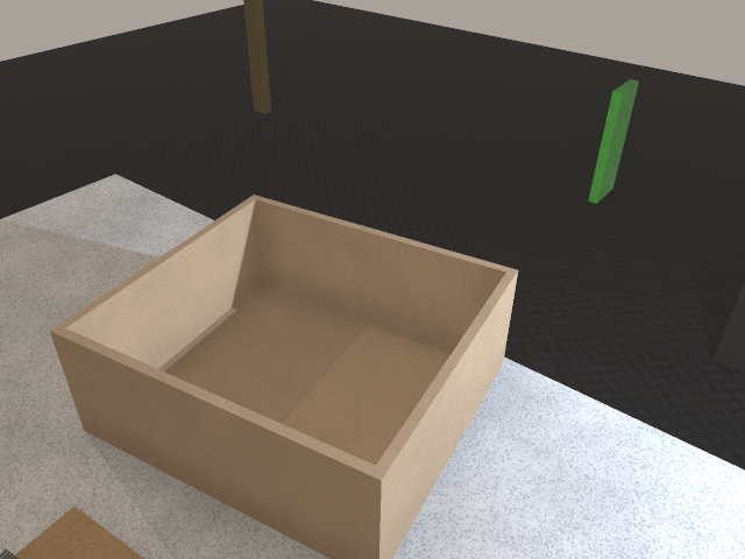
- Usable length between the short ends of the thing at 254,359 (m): 0.27
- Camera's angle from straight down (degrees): 55
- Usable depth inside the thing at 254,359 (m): 0.10
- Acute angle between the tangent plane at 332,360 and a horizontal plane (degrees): 0
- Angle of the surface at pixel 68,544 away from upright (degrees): 90
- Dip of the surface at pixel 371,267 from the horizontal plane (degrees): 90
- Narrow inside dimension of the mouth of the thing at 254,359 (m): 0.24
